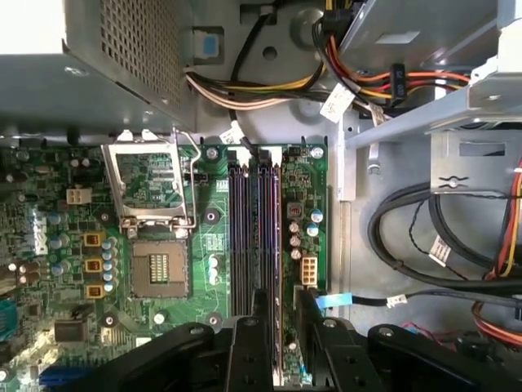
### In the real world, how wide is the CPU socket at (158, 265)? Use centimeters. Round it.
4 cm

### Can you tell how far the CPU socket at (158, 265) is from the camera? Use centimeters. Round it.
23 cm

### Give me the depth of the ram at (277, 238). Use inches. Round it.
8 in

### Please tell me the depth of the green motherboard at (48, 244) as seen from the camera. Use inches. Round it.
9 in

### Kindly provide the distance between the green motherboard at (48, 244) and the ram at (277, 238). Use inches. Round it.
6 in

